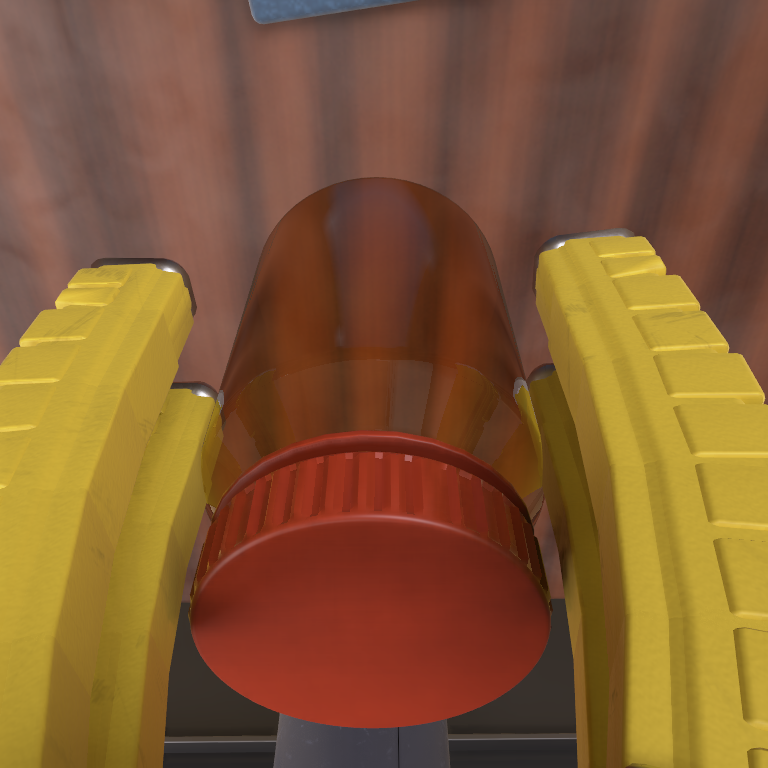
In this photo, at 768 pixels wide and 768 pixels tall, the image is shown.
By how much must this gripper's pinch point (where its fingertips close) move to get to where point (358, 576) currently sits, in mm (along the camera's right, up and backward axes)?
(0, -36, 36)

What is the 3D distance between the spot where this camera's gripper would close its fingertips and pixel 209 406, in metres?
0.036

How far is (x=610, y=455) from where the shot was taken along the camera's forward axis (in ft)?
0.287

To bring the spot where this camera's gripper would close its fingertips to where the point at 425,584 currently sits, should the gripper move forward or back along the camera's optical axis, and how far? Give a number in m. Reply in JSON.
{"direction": "back", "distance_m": 0.035}

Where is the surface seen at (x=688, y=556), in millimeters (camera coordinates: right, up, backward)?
(31, -18, -73)

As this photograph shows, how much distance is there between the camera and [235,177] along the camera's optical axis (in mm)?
311

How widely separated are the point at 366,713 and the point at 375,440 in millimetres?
56

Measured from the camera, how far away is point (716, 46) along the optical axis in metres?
0.278

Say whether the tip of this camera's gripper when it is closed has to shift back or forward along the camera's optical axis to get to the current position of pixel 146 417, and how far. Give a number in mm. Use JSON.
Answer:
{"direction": "back", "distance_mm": 33}

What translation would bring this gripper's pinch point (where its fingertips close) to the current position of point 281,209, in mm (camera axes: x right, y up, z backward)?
(-43, 72, -173)

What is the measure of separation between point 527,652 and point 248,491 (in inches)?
2.18

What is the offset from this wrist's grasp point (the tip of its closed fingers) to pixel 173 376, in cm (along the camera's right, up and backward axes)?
(-3.4, -0.5, 1.9)

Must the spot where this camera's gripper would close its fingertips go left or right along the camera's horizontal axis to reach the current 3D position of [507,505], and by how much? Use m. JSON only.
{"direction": "right", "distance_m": 0.024}

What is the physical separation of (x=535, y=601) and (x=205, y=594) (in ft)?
0.173

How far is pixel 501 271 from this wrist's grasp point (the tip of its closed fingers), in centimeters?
20.6

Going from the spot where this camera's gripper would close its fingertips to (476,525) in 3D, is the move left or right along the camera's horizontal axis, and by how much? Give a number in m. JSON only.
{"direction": "right", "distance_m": 0.017}

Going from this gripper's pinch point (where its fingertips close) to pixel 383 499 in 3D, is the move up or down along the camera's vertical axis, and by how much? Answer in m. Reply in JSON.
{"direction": "down", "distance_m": 0.024}

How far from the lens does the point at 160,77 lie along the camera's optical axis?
28.5cm

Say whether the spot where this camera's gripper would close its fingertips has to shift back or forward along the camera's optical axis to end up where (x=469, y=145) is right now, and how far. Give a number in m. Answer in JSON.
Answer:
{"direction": "forward", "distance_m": 0.155}

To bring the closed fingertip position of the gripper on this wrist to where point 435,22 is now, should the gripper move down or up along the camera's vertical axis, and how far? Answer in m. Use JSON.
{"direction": "up", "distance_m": 0.132}
